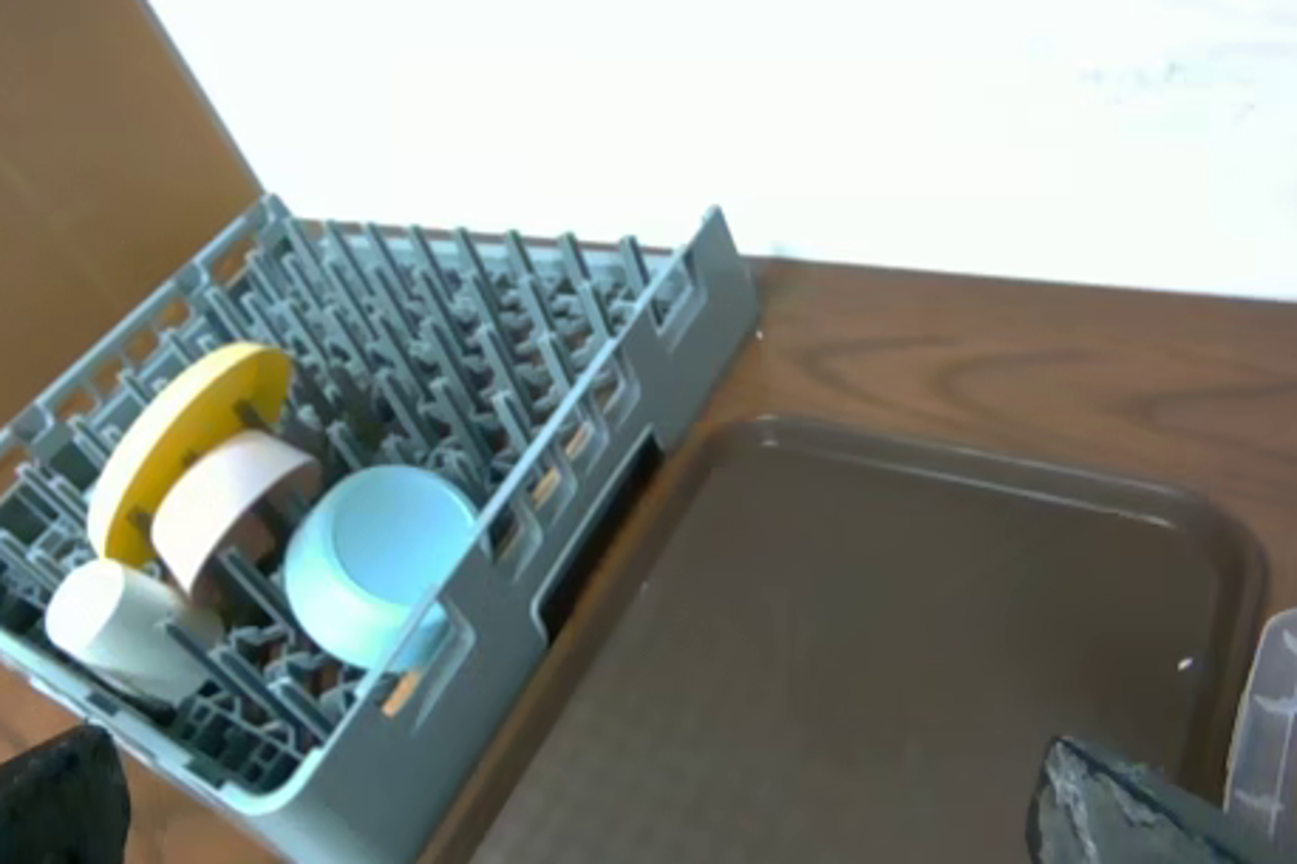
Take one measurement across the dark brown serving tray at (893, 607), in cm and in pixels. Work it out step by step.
Physical size: about 33.0 cm
Opposite edges: (522, 703), (1236, 703)
Size in the image = 1236 - 522 = 714 px
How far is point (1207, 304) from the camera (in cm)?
54.5
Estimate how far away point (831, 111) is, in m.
0.60
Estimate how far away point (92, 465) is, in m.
0.79
